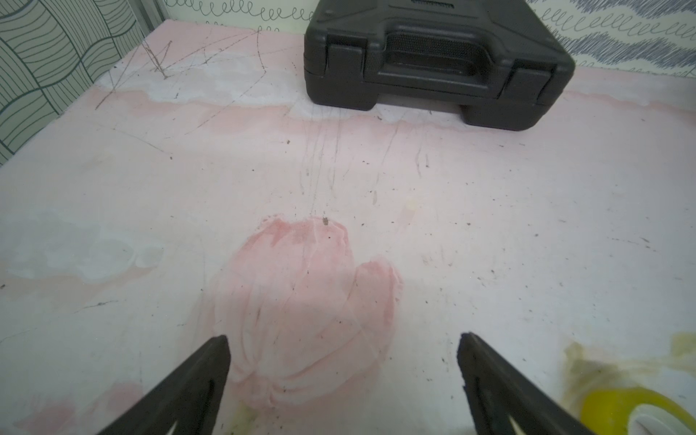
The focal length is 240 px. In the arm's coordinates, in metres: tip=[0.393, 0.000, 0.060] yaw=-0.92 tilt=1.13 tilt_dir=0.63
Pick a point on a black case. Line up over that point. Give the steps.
Black case: pixel (472, 53)
Going straight down, the gripper lands at: (341, 367)
Offset right in the picture ≈ 0.120 m
Offset up in the picture ≈ 0.228 m
Picture right, in the arm's axes = (cos(yaw), sin(yaw)) = (cos(-0.92), sin(-0.92)) = (0.606, -0.796)
Picture up, in the arm's axes = (-sin(yaw), cos(yaw)) = (0.796, 0.606)
Move = offset right * picture right + offset up * picture up = 0.120 * (0.606, -0.796) + 0.228 * (0.796, 0.606) = (0.254, 0.043) m
New position = tip + move = (0.393, 0.000) + (0.254, 0.043) = (0.647, 0.043) m
Length of the move = sqrt(0.254^2 + 0.043^2) = 0.258 m
Lined up before moving (within 0.02 m)? 0.258 >= 0.02, so no
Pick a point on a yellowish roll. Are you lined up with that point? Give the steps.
Yellowish roll: pixel (612, 408)
Going straight down, the gripper lands at: (341, 367)
Offset right in the picture ≈ 0.130 m
Offset up in the picture ≈ -0.017 m
Picture right, in the arm's axes = (cos(yaw), sin(yaw)) = (cos(-0.92), sin(-0.92)) = (0.606, -0.796)
Picture up, in the arm's axes = (-sin(yaw), cos(yaw)) = (0.796, 0.606)
Move = offset right * picture right + offset up * picture up = 0.130 * (0.606, -0.796) + (-0.017) * (0.796, 0.606) = (0.065, -0.114) m
New position = tip + move = (0.393, 0.000) + (0.065, -0.114) = (0.458, -0.114) m
Length of the move = sqrt(0.065^2 + (-0.114)^2) = 0.131 m
Lined up (within 0.02 m)? 0.131 >= 0.02, so no
